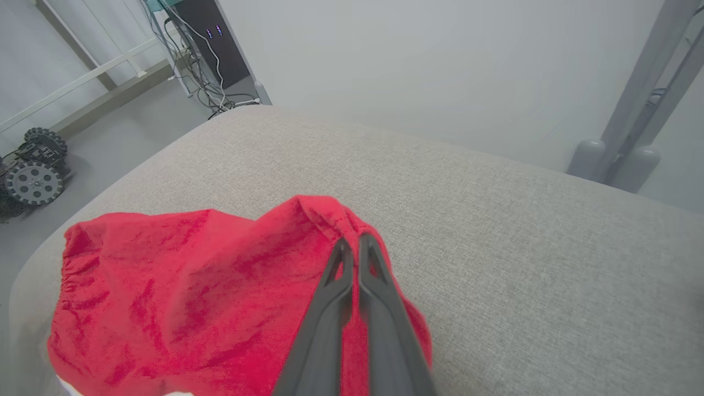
Comparing how far the point at (363, 57) and the point at (477, 215) are from the camera, the nearer is the point at (477, 215).
Between the point at (80, 138) and the point at (470, 301), the nearer to the camera turns out to be the point at (470, 301).
The Euclidean distance from the point at (601, 265) to the point at (477, 215) measures 0.092 m.
The distance between the camera and the point at (103, 279) comes out to 0.218 m.
The Euclidean distance from the point at (80, 138) to the point at (363, 57) measures 2.012 m.
